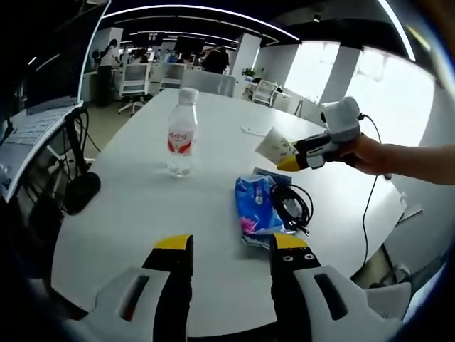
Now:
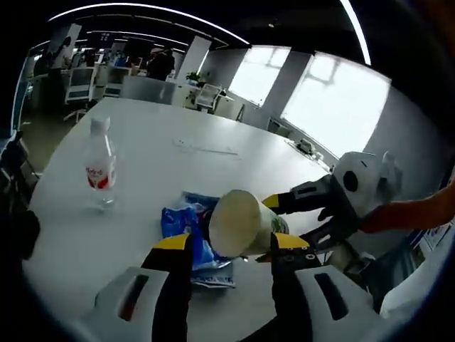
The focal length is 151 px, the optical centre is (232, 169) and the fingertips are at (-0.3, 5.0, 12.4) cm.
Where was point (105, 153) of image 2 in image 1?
[192, 120]
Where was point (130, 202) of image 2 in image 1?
[204, 173]
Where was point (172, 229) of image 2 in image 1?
[245, 198]
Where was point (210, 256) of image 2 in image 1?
[279, 222]
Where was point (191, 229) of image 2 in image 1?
[262, 199]
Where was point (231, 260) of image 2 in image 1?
[294, 232]
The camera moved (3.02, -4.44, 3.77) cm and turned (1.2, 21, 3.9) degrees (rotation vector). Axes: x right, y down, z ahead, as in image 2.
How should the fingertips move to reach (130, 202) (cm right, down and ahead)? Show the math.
In image 1: (204, 173)
Lens distortion: too large to triangulate
Estimated depth ≈ 24.8 cm
Right of the camera ≈ -20.5 cm
Down from the camera ≈ 6.6 cm
From the fingertips = (right, down, depth) - fingertips = (-20.5, 6.6, 24.8) - (-0.3, 5.0, 12.4) = (-20.2, 1.6, 12.4) cm
If I closed now, would that point be between the fingertips? no
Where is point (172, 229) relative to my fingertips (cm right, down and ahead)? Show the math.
In image 1: (245, 198)
Lens distortion: too large to triangulate
Estimated depth ≈ 23.3 cm
Right of the camera ≈ -10.4 cm
Down from the camera ≈ 10.4 cm
From the fingertips = (right, down, depth) - fingertips = (-10.4, 10.4, 23.3) - (-0.3, 5.0, 12.4) = (-10.1, 5.4, 10.9) cm
If I closed now, would that point be between the fingertips? no
